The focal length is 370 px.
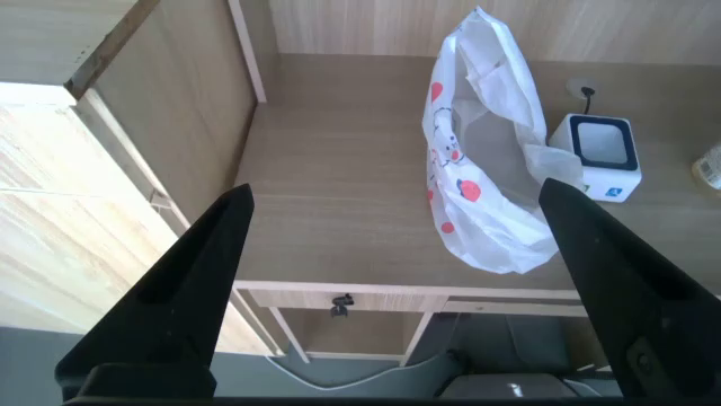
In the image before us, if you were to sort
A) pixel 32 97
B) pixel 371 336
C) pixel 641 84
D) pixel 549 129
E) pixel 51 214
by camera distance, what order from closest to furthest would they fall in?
1. pixel 32 97
2. pixel 51 214
3. pixel 549 129
4. pixel 641 84
5. pixel 371 336

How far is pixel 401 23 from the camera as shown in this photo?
2.183 feet

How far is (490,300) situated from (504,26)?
1.247 ft

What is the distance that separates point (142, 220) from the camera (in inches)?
17.09

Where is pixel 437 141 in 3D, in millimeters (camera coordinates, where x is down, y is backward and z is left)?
(-80, -430, -87)

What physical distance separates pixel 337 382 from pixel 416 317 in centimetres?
43.2

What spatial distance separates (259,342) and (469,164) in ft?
2.333

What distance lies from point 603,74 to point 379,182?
504 millimetres

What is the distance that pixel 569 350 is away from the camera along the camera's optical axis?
108.9cm

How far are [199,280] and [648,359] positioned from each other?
10.4 centimetres

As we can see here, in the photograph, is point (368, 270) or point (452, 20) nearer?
point (368, 270)

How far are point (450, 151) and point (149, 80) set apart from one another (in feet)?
1.056

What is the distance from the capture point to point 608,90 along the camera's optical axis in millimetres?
681

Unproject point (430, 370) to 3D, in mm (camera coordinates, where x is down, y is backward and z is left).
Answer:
(455, -1072, -198)

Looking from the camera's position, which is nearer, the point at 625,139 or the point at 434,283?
the point at 434,283

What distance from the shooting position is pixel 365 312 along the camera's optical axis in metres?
1.043

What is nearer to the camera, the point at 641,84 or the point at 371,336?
the point at 641,84

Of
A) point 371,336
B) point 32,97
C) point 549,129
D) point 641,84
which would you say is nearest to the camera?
point 32,97

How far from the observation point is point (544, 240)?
42.0cm

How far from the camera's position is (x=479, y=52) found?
0.530 metres

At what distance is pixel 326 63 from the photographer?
2.336 feet

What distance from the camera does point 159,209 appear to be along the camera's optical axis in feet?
1.372

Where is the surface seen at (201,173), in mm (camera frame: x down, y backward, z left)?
(-50, -486, 210)
